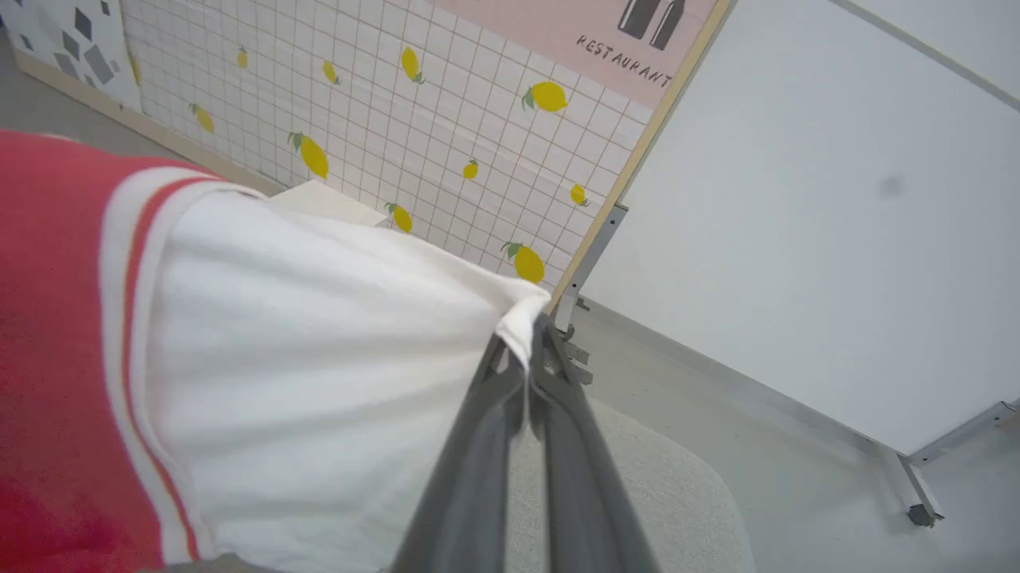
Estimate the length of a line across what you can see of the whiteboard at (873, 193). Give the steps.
Real size ≈ 83.3 cm
Endpoints: (776, 389), (938, 65)
Size in pixels = √((938 − 776)² + (389 − 65)²) = 362 px
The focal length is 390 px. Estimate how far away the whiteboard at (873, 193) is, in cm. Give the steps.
Distance from the camera = focal length × real size / size in pixels = 390 × 83.3 / 362 = 89.7 cm
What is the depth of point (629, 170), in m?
0.766
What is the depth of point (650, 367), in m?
1.159
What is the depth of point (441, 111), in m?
0.814
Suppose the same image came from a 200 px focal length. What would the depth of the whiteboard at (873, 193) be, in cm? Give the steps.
Distance from the camera = focal length × real size / size in pixels = 200 × 83.3 / 362 = 46.0 cm
